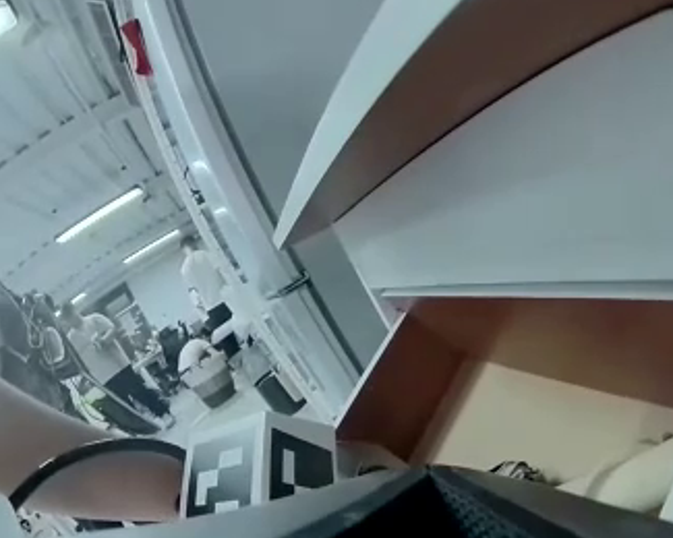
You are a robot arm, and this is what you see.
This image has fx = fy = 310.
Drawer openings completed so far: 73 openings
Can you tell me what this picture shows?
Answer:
A tilted close-up view shows an open drawer with brown sides beside a cube with black-and-white markers, while people are busy in a room behind.
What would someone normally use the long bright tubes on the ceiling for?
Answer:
Lighting the room
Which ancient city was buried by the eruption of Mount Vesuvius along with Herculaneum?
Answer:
Pompeii was buried along with Herculaneum in AD 79.
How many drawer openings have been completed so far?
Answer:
So far, 73 openings have been completed.
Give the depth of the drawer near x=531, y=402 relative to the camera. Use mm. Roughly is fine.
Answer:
225
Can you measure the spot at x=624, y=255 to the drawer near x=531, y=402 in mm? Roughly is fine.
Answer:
205
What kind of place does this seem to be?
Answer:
It looks like a busy indoor workspace with a white ceiling and several people in the background.
